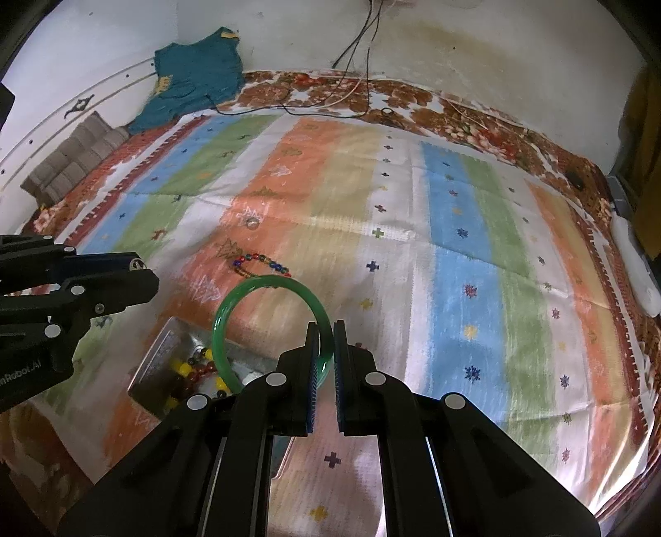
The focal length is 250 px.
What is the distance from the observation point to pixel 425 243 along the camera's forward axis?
34.3 cm

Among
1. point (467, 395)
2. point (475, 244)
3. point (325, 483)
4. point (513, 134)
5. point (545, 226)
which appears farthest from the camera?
point (513, 134)

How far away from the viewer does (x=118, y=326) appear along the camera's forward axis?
23.0cm

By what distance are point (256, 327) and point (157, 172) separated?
1.441ft

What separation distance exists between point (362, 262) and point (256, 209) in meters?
0.181

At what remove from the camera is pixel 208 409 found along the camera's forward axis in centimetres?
6.1

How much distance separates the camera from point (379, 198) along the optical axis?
1.316 feet

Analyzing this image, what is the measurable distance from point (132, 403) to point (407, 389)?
276mm

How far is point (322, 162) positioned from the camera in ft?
1.505

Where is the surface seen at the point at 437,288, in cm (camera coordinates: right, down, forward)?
(13.8, 2.3, 30.5)

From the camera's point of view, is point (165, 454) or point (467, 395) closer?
point (165, 454)

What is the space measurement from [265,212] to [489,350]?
366 millimetres

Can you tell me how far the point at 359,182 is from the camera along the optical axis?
426 millimetres

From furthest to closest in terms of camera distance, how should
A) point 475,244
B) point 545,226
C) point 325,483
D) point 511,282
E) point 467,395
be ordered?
point 545,226
point 475,244
point 511,282
point 467,395
point 325,483

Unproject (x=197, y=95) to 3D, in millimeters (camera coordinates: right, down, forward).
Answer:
(-455, -604, 635)

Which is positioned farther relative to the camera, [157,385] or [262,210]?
[262,210]

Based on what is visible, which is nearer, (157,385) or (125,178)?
(157,385)

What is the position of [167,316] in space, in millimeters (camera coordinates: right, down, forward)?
(-188, 54, 248)

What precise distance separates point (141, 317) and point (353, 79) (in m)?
0.966

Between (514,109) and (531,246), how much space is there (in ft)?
2.330

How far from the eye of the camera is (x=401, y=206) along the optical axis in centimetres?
39.4

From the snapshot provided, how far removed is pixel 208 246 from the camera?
0.319m

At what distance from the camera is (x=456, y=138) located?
24.23 inches
